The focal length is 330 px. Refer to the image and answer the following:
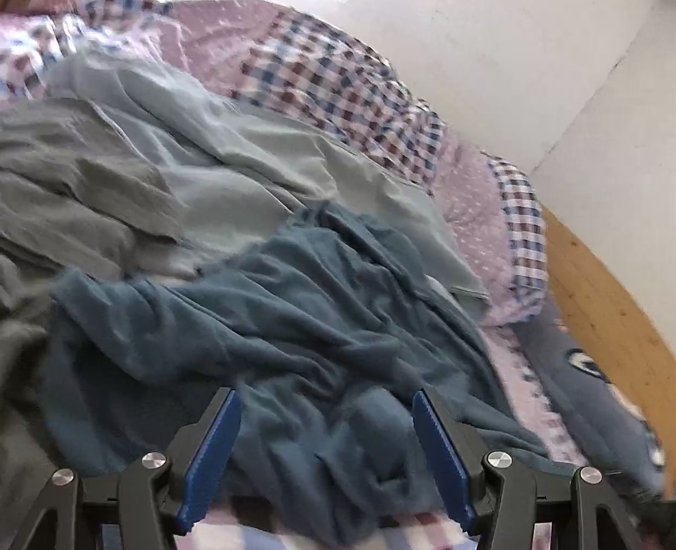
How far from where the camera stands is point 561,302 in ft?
3.45

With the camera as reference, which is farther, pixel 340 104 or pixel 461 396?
pixel 340 104

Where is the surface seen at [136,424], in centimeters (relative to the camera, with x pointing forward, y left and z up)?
(12.5, 9.6, -6.9)

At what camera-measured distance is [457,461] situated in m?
0.07

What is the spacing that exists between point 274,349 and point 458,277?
499 millimetres

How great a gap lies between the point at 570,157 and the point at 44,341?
1785mm

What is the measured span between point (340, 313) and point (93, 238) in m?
0.22

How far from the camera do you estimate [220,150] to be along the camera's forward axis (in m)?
0.40

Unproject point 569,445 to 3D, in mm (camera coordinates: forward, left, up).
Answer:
(553, -537, -369)

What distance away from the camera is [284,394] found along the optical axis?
0.627 ft

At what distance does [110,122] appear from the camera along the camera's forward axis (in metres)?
0.27

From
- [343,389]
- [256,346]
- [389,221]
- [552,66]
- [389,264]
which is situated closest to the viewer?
[256,346]

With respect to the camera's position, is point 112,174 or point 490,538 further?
point 112,174

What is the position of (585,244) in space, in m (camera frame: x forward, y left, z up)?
(1.050, -0.972, 0.146)

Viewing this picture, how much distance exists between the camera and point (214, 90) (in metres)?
0.48

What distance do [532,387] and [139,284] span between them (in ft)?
2.74

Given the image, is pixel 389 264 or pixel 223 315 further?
pixel 389 264

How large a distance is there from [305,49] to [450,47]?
74.1 centimetres

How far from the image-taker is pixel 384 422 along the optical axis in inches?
7.22

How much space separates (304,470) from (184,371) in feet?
0.27

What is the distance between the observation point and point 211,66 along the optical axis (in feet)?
1.61

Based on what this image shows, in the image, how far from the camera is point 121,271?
20.1cm

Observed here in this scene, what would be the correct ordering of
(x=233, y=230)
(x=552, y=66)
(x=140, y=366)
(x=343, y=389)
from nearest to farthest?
(x=140, y=366) → (x=343, y=389) → (x=233, y=230) → (x=552, y=66)
